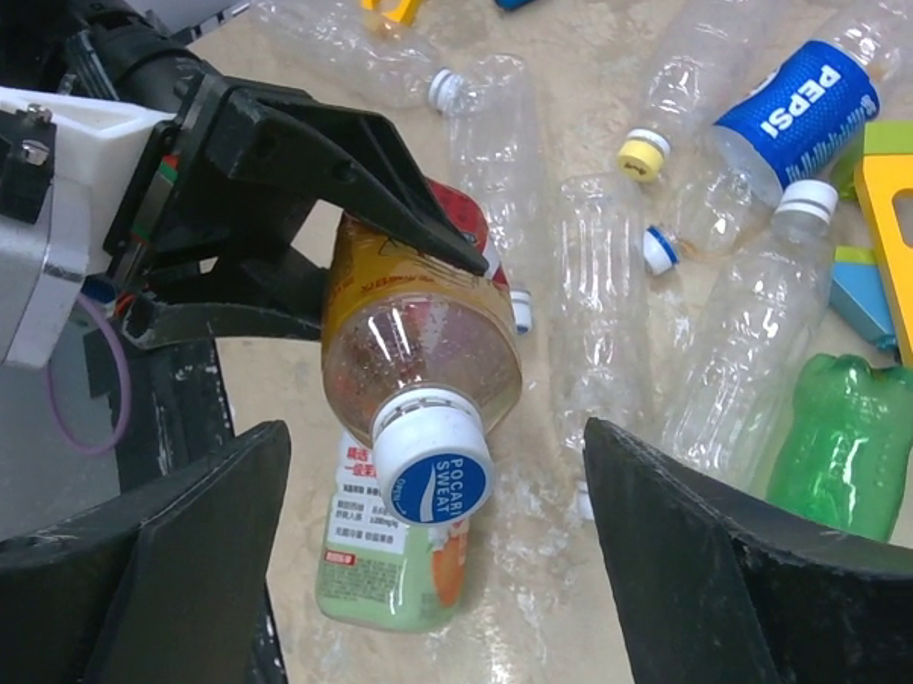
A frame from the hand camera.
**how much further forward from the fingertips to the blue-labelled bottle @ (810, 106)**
Around 267mm to go.

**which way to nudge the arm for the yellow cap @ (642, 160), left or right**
Confirmed: right.

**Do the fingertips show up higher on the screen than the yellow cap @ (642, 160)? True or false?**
False.

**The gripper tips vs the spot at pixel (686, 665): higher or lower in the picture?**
The gripper tips are higher in the picture.

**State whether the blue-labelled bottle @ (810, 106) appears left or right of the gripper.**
Right, judging by the image.

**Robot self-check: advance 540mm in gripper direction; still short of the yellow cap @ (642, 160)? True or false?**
False

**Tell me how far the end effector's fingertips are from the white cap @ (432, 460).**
Around 7mm to the white cap @ (432, 460).

